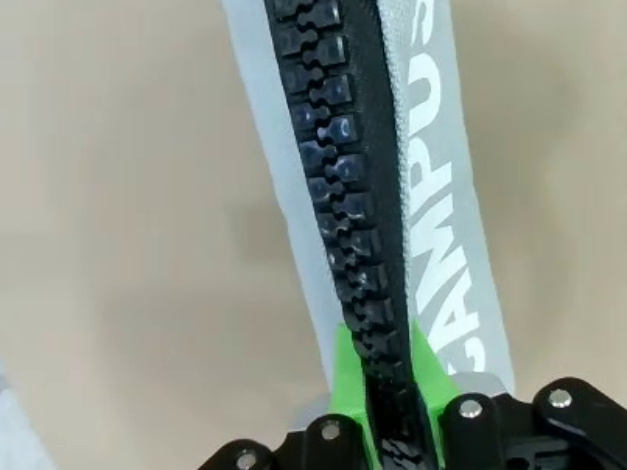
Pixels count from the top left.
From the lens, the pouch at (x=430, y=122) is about 17 centimetres away.
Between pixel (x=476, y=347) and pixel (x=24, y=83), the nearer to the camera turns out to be pixel (x=476, y=347).
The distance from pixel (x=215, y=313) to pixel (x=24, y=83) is 15 centimetres.
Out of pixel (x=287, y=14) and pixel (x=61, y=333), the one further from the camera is pixel (x=61, y=333).
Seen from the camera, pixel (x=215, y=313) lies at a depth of 28 centimetres.
